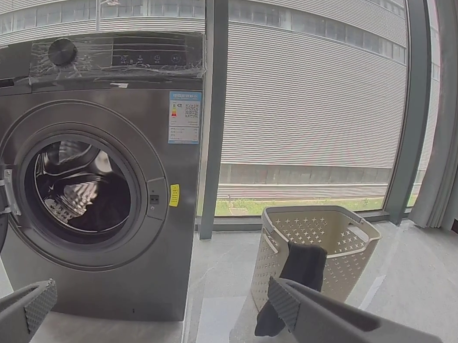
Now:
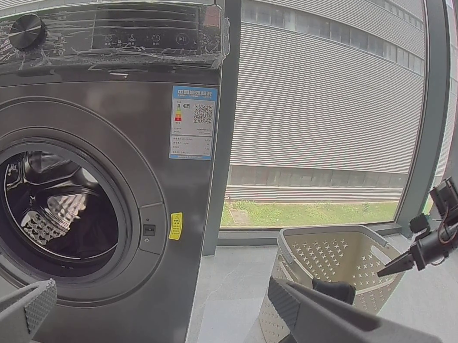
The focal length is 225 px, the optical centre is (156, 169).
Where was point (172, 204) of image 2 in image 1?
[172, 180]
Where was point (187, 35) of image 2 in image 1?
[179, 55]
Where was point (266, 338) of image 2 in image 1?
[256, 303]
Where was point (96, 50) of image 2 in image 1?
[115, 67]
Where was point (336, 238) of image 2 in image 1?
[315, 216]
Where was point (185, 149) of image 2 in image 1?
[180, 136]
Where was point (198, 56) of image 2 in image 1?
[187, 70]
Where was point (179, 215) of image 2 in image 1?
[176, 186]
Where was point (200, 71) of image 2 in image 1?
[189, 81]
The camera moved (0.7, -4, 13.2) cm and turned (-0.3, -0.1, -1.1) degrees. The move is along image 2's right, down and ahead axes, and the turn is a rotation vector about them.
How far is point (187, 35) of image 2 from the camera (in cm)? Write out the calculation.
Match in image 1: (179, 55)
Lens distortion: too large to triangulate
Depth ≈ 28.9 cm
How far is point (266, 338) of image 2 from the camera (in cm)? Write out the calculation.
Match in image 1: (256, 303)
Lens distortion: too large to triangulate
Depth ≈ 56.8 cm
